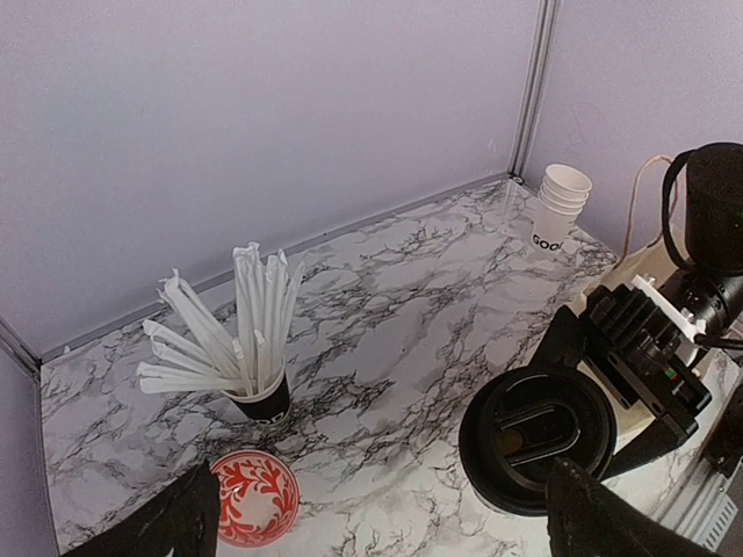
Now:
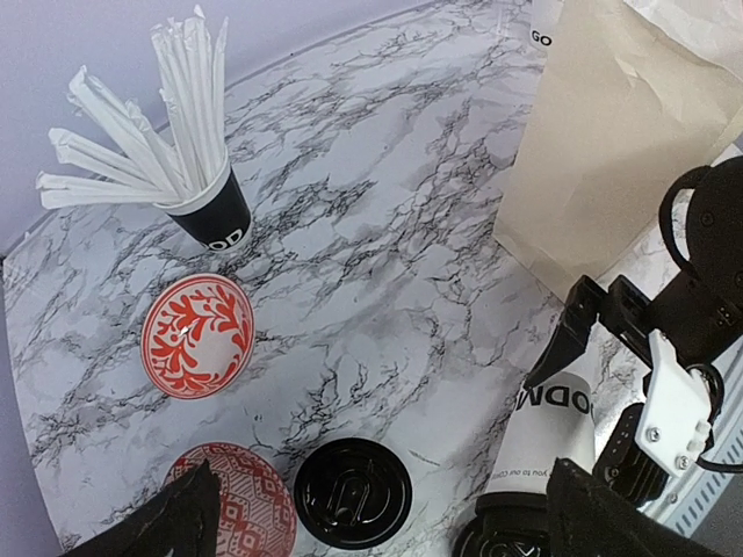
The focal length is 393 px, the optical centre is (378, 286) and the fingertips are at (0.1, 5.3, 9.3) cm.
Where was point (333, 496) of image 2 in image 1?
out of view
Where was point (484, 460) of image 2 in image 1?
out of view
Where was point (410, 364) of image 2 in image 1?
[412, 532]
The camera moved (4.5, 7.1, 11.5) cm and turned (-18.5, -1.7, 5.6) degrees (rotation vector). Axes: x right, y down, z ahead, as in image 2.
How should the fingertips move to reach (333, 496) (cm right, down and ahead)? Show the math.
Same point in image 1: out of view, so can't triangulate
Estimated depth ≈ 28.0 cm
Right of the camera ≈ -3.6 cm
Down from the camera ≈ 16.7 cm
Offset = (right, down, depth) - fingertips = (-3.6, 16.7, 28.0) - (0.1, 5.3, 9.3) = (-3.7, 11.4, 18.7) cm
Would the fingertips close on that exact spot? no
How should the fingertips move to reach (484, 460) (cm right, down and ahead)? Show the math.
Same point in image 1: out of view, so can't triangulate
Estimated depth ≈ 30.2 cm
Right of the camera ≈ 9.0 cm
Down from the camera ≈ 14.7 cm
Offset = (right, down, depth) - fingertips = (9.0, 14.7, 30.2) - (0.1, 5.3, 9.3) = (8.9, 9.4, 20.9) cm
Would the fingertips close on that exact spot? no
